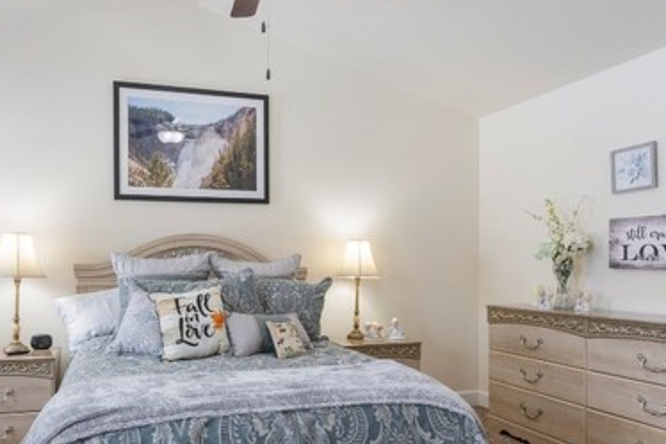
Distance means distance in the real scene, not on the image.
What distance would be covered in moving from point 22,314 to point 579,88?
12.7 ft

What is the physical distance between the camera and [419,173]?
4511 mm

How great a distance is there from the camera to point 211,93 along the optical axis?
3.85 m

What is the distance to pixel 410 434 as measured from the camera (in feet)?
6.00

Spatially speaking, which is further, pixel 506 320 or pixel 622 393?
pixel 506 320

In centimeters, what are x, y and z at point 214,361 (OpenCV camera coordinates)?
(-56, 66, 251)

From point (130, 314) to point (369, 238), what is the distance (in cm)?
212

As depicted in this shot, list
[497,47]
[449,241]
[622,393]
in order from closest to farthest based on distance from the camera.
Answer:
[622,393]
[497,47]
[449,241]

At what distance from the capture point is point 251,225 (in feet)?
12.8

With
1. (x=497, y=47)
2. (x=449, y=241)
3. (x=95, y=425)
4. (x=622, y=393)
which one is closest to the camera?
(x=95, y=425)

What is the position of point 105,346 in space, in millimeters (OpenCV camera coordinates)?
(-1203, 659, 2746)

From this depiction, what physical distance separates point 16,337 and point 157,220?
115 centimetres

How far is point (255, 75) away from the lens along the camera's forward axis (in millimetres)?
4024

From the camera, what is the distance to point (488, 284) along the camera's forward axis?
4.55m

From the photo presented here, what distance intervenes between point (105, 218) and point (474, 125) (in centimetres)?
300

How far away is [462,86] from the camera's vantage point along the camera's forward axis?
4.29 metres

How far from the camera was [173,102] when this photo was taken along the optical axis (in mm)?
3744

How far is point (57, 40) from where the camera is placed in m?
3.50

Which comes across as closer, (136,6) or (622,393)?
(622,393)

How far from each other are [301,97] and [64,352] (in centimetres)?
244

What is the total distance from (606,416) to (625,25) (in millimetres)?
2073

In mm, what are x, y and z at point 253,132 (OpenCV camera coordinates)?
(-581, -628, 3967)

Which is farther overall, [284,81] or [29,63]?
[284,81]
